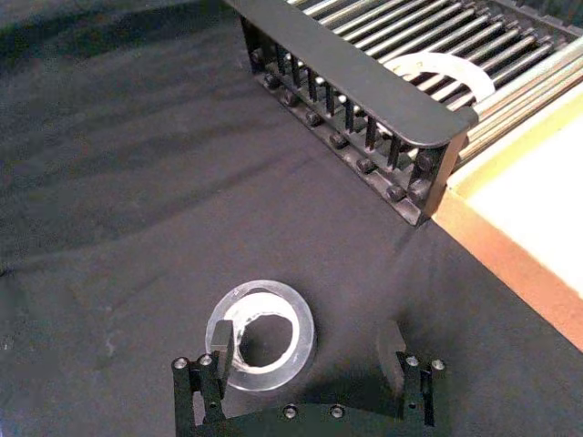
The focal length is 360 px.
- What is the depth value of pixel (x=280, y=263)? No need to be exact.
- about 24 centimeters
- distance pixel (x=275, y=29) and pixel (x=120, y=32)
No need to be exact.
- about 29 centimeters
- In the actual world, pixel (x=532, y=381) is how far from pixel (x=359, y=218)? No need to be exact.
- about 13 centimeters
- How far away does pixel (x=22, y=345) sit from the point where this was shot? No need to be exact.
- about 23 centimeters
